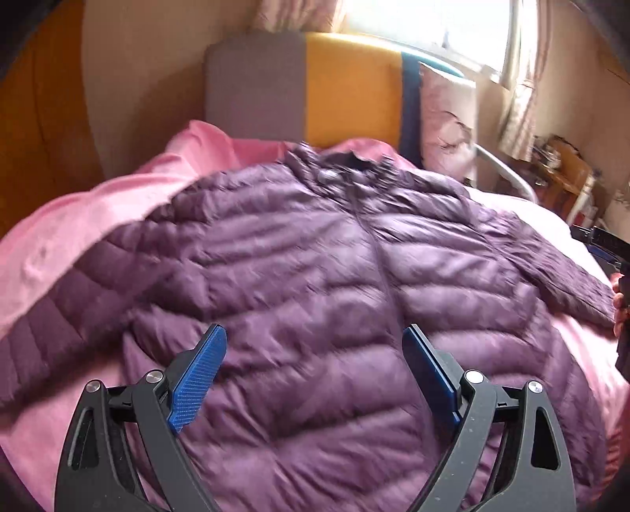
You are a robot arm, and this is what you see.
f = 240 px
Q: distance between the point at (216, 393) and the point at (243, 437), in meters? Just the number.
0.034

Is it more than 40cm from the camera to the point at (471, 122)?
Yep

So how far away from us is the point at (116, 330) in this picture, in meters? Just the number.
0.145

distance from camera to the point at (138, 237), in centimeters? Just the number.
20.8

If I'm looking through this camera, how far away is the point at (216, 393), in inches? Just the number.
5.2

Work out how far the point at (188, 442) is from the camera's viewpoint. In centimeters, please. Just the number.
10.5

